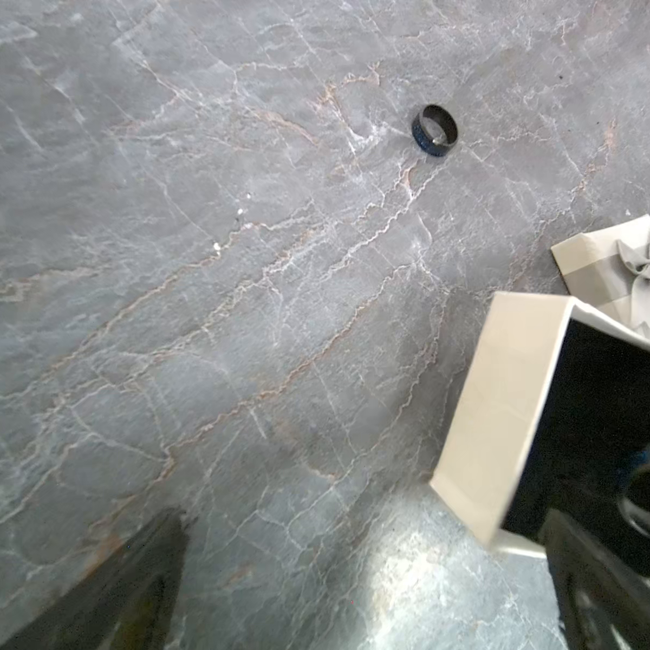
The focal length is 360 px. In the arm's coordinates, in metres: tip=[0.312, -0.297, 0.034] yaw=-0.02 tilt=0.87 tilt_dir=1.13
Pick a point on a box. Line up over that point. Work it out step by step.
Box: pixel (541, 400)
Spot straight below the gripper: (327, 511)
Offset right in the image ~ 0.041 m
Offset up in the image ~ 0.029 m
Image right, in the arm's axes = (cos(yaw), sin(yaw)) = (cos(-0.02), sin(-0.02)) = (1.000, -0.020)
Image up, in the arm's axes = (-sin(yaw), cos(yaw)) = (0.020, 1.000)
Move = offset right * image right + offset up * image up = 0.041 * (1.000, -0.020) + 0.029 * (0.020, 1.000) = (0.042, 0.028) m
New position = tip + move = (0.312, -0.297) + (0.042, 0.028) = (0.354, -0.269) m
Length of the move = sqrt(0.042**2 + 0.028**2) = 0.050 m
Lined up before moving (within 0.02 m)? 0.050 >= 0.02, so no
